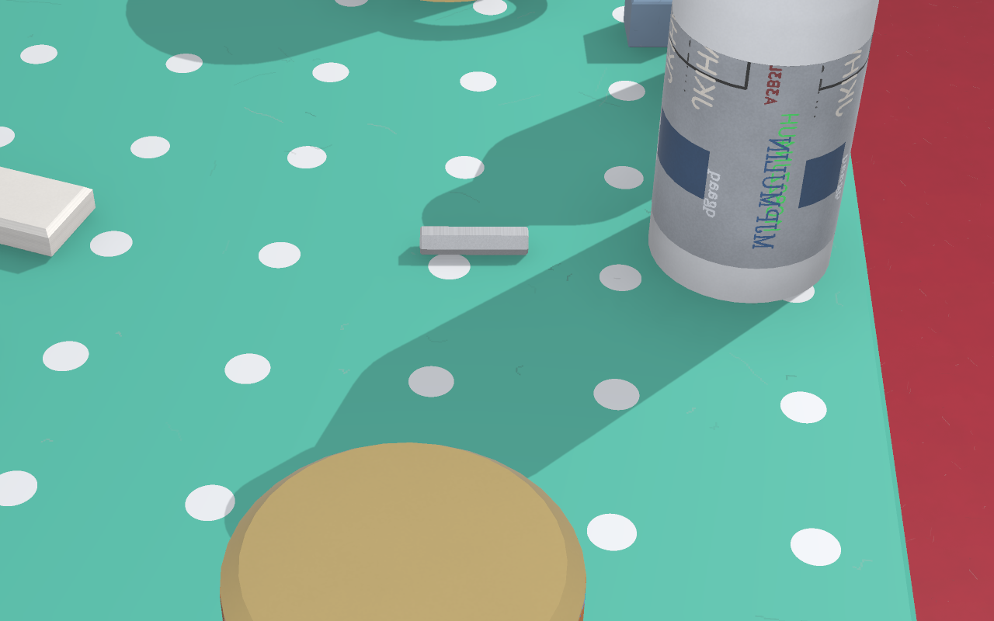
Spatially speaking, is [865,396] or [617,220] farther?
[617,220]

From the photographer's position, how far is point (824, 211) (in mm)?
568

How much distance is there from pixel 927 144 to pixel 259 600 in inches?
81.03

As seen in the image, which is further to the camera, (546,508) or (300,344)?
(300,344)

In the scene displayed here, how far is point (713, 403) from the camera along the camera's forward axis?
0.544 meters

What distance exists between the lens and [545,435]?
1.742 ft

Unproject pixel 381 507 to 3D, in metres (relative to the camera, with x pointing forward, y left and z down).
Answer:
(0.356, 0.024, 0.041)

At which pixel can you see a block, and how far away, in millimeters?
[647,22], 698 millimeters

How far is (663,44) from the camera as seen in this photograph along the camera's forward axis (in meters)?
0.705

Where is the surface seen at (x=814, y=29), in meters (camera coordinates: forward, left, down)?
(0.514, -0.095, -0.084)

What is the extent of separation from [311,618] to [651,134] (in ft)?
1.186

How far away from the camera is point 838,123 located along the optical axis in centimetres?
54.4

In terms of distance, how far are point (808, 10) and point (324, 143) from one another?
211 mm

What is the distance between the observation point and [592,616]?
18.76 inches

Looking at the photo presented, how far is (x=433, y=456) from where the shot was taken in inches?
14.49

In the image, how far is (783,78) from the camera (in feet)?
1.720

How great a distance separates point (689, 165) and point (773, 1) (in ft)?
0.224

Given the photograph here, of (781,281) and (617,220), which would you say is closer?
(781,281)
